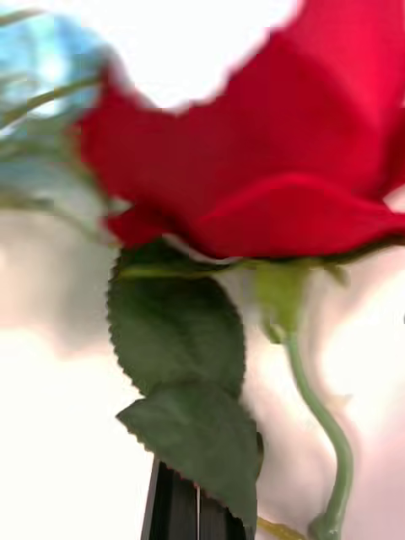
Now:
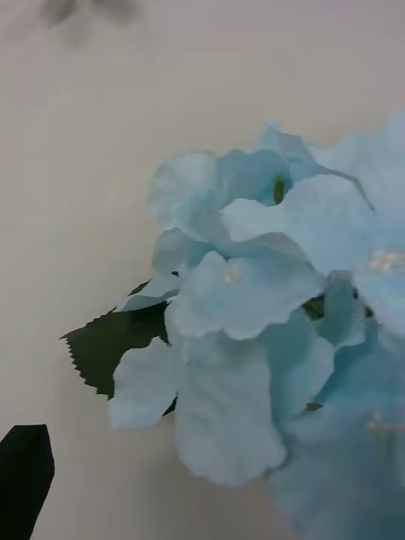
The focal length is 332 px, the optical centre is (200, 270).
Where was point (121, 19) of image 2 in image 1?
out of view
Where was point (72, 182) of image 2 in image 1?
out of view
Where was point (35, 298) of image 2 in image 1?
out of view
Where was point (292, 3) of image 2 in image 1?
out of view
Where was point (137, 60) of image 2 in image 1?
out of view
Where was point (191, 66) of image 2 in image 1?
out of view
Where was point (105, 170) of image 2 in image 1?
out of view
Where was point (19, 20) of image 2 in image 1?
out of view
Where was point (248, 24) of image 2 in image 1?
out of view
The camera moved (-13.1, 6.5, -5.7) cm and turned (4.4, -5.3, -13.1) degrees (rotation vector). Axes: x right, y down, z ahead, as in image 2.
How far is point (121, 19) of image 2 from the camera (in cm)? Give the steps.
Match in image 1: out of view, so can't triangulate
Depth ≈ 24.8 cm
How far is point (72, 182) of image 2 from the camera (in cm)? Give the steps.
Match in image 1: out of view, so can't triangulate
Depth ≈ 20.7 cm
